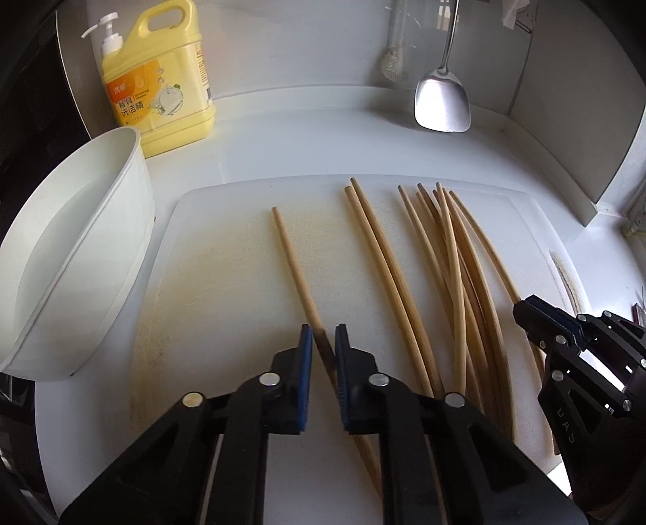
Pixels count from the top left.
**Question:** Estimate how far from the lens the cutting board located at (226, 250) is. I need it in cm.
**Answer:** 16.2

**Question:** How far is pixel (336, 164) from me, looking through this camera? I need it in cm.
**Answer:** 23.2

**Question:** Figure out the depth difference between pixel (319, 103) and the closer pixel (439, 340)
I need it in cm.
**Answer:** 19.1

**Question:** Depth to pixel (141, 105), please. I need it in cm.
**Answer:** 19.4

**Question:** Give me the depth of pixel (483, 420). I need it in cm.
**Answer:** 5.3

